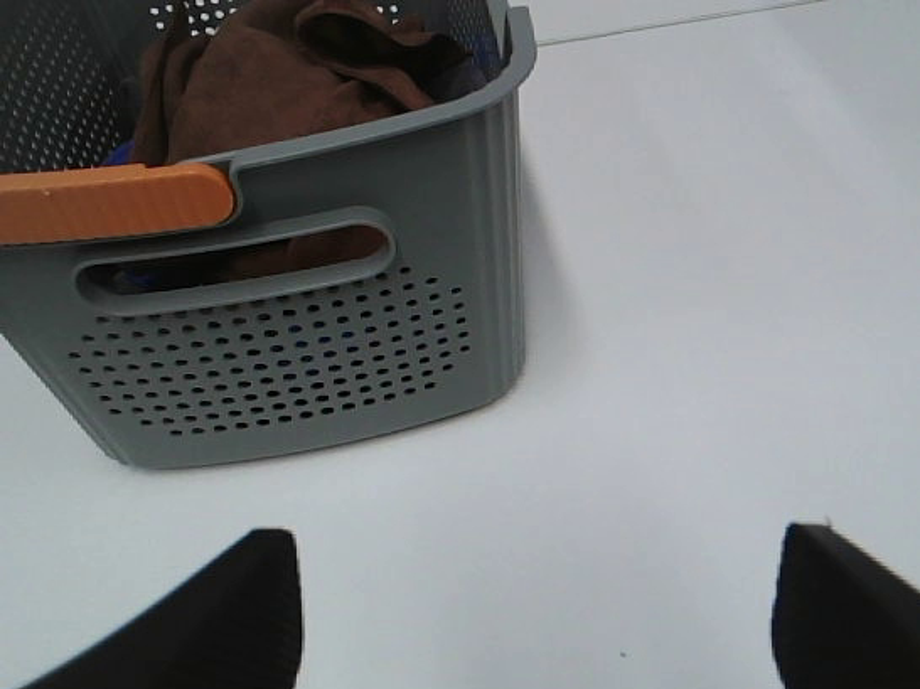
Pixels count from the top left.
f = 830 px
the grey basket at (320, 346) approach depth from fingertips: 249 mm.
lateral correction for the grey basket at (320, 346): Left.
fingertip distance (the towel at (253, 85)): 383 mm.
